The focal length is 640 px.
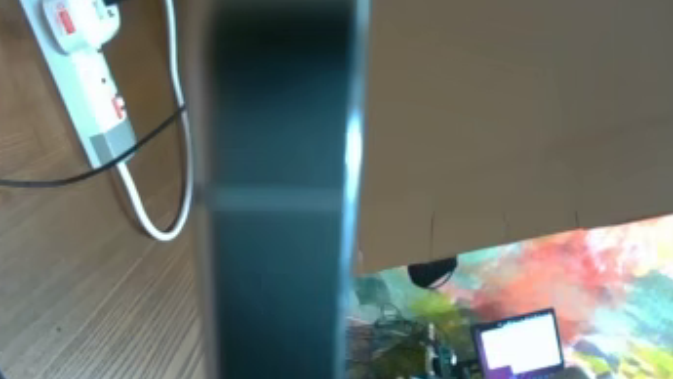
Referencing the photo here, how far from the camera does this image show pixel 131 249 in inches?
22.65

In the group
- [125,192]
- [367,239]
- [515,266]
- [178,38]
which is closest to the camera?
[125,192]

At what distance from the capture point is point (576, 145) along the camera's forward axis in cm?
92.7

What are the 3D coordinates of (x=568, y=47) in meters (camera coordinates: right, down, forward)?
(0.308, -0.188, 0.889)

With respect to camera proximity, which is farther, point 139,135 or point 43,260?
point 139,135

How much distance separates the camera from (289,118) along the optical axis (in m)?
0.043

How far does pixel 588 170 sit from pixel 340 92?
3.160 feet

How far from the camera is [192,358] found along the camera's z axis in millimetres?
642

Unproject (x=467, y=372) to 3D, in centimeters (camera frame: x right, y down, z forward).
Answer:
(52.6, 74.2, 256.9)

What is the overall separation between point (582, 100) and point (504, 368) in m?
1.937

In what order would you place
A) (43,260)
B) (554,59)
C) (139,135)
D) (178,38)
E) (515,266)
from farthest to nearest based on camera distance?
1. (515,266)
2. (554,59)
3. (178,38)
4. (139,135)
5. (43,260)

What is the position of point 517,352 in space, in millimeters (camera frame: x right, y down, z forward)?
(733, 665, 2594)

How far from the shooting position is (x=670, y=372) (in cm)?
267.7

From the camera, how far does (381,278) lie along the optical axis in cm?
267.6

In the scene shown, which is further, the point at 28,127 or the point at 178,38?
the point at 178,38

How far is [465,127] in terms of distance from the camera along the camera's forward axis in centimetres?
92.6

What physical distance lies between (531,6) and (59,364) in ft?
2.390

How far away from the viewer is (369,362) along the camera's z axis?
2.600 m

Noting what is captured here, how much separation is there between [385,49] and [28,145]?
0.545 meters

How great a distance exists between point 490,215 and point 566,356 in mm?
2004

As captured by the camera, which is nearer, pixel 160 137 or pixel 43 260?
pixel 43 260

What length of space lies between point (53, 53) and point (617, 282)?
2.528m

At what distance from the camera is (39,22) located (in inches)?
19.92
